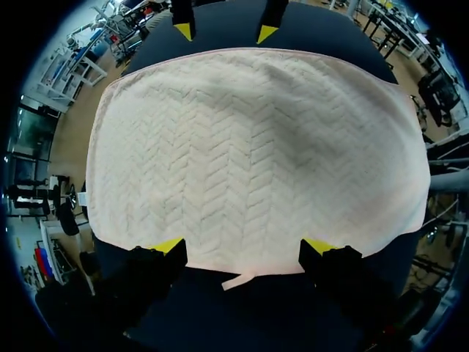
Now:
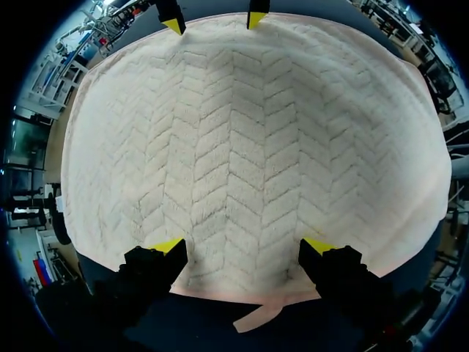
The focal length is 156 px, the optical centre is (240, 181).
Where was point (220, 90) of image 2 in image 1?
[223, 129]
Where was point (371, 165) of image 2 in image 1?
[330, 185]
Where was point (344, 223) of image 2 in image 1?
[303, 224]
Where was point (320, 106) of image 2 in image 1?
[292, 142]
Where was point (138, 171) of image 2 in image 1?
[164, 181]
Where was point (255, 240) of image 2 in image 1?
[240, 230]
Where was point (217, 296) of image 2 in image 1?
[214, 269]
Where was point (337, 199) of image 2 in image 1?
[297, 208]
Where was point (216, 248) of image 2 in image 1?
[216, 234]
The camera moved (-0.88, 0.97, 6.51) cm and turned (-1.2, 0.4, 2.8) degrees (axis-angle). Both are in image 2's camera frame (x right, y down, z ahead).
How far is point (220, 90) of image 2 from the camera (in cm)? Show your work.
In image 1: (223, 129)
Lens distortion: too large to triangulate
Depth by eye: about 11.1 cm
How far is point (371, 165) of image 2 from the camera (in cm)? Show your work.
In image 1: (330, 185)
Lens distortion: too large to triangulate
Depth by eye: about 9.9 cm
